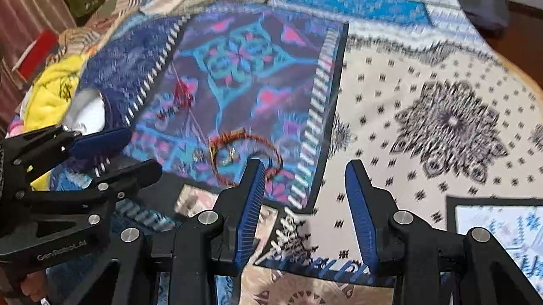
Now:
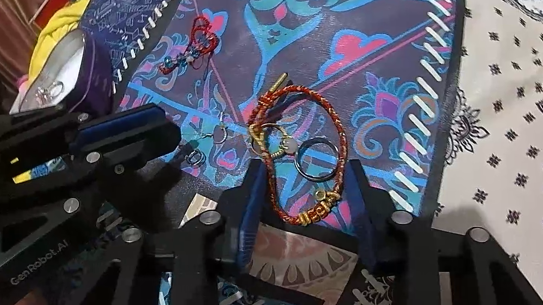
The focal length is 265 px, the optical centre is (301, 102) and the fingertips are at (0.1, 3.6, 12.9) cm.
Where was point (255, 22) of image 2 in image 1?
[214, 86]
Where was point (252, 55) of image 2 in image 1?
[213, 106]
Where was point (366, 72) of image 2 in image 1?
[278, 110]
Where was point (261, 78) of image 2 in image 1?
[219, 119]
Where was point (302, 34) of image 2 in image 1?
[241, 92]
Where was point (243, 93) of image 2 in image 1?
[209, 128]
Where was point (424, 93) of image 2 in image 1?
[312, 119]
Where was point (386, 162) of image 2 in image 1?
[292, 159]
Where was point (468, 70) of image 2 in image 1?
[342, 102]
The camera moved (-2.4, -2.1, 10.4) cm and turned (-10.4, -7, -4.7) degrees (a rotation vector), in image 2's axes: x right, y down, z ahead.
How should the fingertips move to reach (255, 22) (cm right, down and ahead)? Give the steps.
Match in image 1: (214, 86)
Lens distortion: too large to triangulate
Depth by eye ~ 15.3 cm
Right of the camera ~ -2.7 cm
Down from the camera ~ -4.8 cm
From the fingertips = (right, down, depth) - fingertips = (-2.7, -4.8, 15.3) - (0.1, 3.6, 12.9) = (-2.8, -8.4, 2.4) cm
If I closed now, would that point be between the fingertips? no
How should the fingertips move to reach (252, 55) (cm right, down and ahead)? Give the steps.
Match in image 1: (213, 106)
Lens distortion: small
Corrected for the turn = (213, 106) rotated by (10.4, 7, 4.7) degrees = (249, 52)
Disparity in x = 249 - 252 = -3 px, too small to triangulate
Depth by eye ~ 14.9 cm
Right of the camera = (x - centre x) * depth / focal length = (252 - 301) * 14.9 / 265 = -2.8 cm
Down from the camera = (y - centre y) * depth / focal length = (55 - 102) * 14.9 / 265 = -2.6 cm
From the fingertips = (right, down, depth) - fingertips = (-2.8, -2.6, 14.9) - (0.1, 3.6, 12.9) = (-2.9, -6.2, 2.0) cm
If I closed now, would that point be between the fingertips? no
